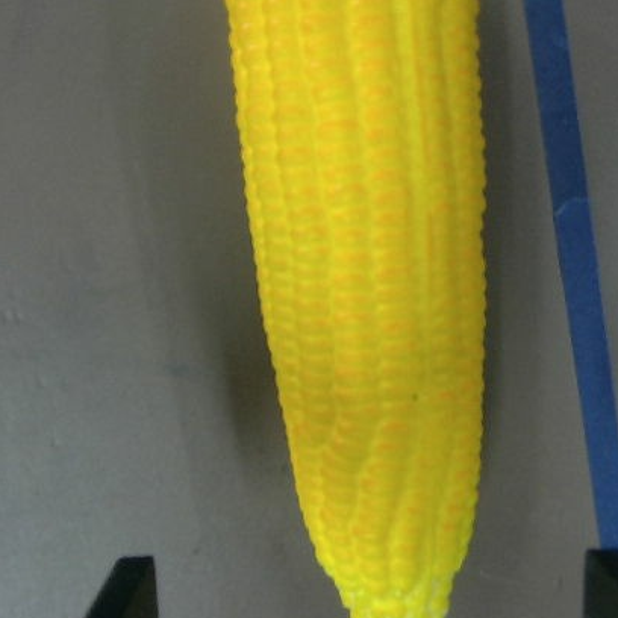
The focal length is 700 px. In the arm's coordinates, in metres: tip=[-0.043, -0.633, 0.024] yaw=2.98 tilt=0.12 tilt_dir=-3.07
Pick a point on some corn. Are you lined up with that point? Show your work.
Corn: at (356, 41)
Going straight down, the gripper lands at: (366, 569)
Offset right in the image ~ -0.004 m
Offset up in the image ~ 0.110 m
Image right, in the arm's axes = (cos(yaw), sin(yaw)) = (cos(2.98), sin(2.98)) = (-0.987, 0.161)
Image up, in the arm's axes = (-sin(yaw), cos(yaw)) = (-0.161, -0.987)
Move = offset right * image right + offset up * image up = -0.004 * (-0.987, 0.161) + 0.110 * (-0.161, -0.987) = (-0.014, -0.109) m
Target = tip + move = (-0.043, -0.633) + (-0.014, -0.109) = (-0.057, -0.742) m
Length of the move = sqrt((-0.014)**2 + (-0.109)**2) = 0.110 m
Lined up (within 0.02 m)? 0.110 >= 0.02, so no
